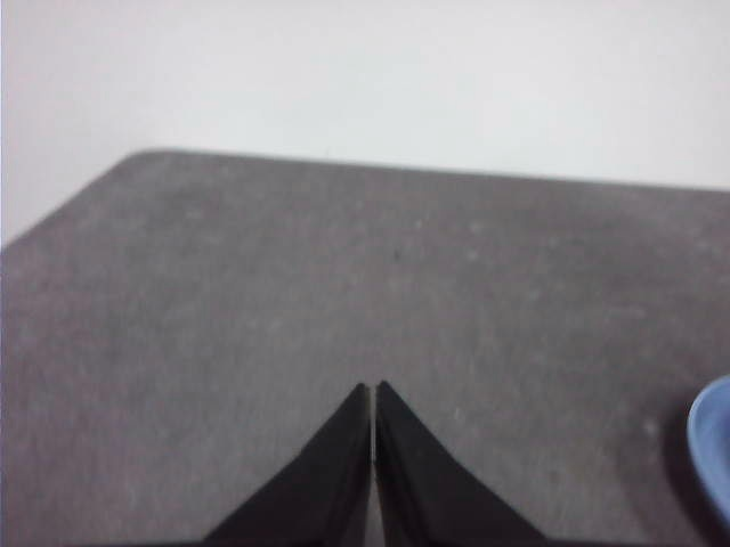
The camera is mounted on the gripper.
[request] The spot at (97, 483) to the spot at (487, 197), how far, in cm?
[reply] 52.6 centimeters
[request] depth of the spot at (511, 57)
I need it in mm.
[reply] 667 millimeters
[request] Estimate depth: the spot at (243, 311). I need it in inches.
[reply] 15.5 inches
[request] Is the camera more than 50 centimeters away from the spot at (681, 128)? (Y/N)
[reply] Y
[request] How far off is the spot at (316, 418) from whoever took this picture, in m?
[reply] 0.305 meters
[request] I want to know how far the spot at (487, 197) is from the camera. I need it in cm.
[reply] 65.4 centimeters
